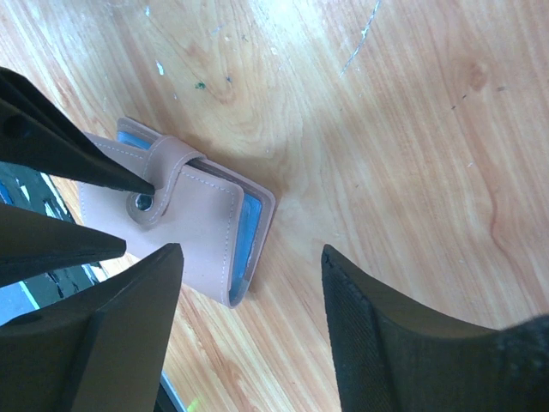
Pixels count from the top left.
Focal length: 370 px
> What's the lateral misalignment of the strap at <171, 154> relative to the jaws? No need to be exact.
It's 0.04 meters left.
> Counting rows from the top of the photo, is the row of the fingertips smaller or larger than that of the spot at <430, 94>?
The row number is larger for the fingertips.
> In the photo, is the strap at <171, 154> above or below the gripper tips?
In the photo, the strap at <171, 154> is above the gripper tips.
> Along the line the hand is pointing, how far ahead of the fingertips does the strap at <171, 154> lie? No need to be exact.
The strap at <171, 154> is 0.05 meters ahead.
